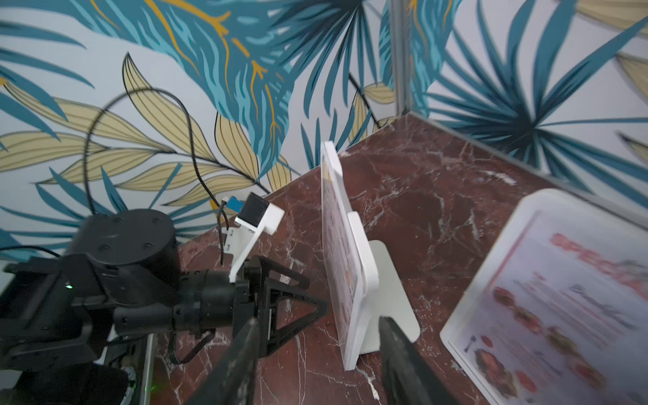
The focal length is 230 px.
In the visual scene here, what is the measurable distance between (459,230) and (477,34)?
12.90 inches

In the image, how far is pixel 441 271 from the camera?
0.336 meters

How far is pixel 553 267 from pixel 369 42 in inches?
21.68

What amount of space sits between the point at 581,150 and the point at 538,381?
13.64 inches

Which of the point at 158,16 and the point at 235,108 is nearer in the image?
the point at 158,16

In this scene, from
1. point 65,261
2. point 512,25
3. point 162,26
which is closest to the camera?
point 65,261

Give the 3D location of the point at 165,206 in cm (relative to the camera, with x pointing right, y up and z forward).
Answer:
(-36.9, -1.7, 55.0)

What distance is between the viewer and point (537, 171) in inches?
16.05

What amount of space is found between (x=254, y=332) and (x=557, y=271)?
7.41 inches

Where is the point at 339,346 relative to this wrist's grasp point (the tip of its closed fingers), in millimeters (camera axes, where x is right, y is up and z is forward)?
(29, -138, 219)

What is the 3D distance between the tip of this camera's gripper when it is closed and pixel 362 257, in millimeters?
70

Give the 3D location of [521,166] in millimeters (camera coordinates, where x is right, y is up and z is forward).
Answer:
(370, 56, 413)

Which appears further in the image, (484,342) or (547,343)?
(484,342)

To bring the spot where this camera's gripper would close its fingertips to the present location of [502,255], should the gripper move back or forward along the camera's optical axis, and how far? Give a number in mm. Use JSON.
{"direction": "forward", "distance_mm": 81}

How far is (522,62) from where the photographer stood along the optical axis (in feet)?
1.194

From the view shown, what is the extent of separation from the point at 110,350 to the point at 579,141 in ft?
2.747

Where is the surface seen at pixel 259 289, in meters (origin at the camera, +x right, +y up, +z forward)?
(-0.064, -0.092, 0.250)

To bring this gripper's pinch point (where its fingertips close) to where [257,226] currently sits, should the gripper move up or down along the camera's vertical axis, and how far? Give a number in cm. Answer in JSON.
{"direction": "up", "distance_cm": 2.3}

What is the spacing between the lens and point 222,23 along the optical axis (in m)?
0.409

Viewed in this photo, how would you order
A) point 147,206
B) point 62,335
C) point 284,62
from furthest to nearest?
point 147,206
point 284,62
point 62,335

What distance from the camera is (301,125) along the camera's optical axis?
1.896 ft

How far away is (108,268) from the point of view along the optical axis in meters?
0.167

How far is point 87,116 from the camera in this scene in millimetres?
403

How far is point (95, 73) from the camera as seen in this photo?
377 mm

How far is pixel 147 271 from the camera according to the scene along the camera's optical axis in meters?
0.180

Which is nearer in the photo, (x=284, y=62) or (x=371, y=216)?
(x=371, y=216)

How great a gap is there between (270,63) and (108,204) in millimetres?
450
